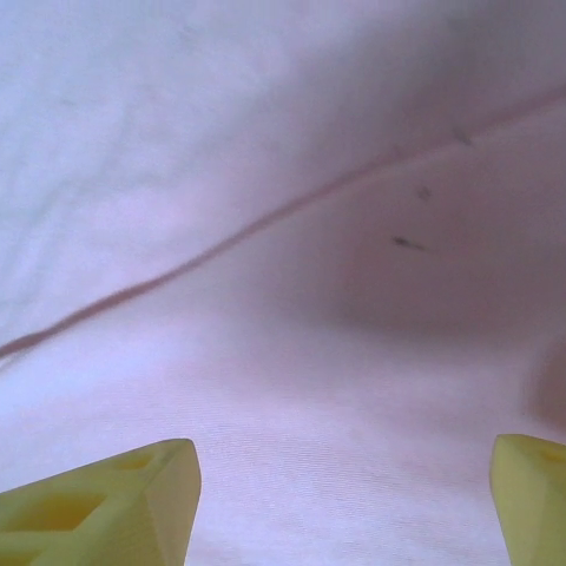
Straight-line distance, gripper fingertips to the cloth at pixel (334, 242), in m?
0.054
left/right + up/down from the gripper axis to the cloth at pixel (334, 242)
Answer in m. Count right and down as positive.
-0.002, -0.030
